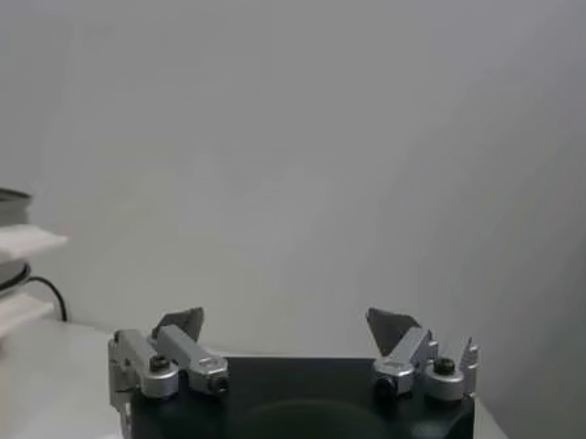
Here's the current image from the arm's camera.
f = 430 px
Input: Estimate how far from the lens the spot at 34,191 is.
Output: about 67.1 centimetres
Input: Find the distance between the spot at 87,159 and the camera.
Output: about 65.8 centimetres
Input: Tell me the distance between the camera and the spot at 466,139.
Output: about 61.3 centimetres
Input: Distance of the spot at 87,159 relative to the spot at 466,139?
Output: about 56.9 centimetres
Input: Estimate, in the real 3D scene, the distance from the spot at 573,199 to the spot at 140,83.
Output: about 64.6 centimetres
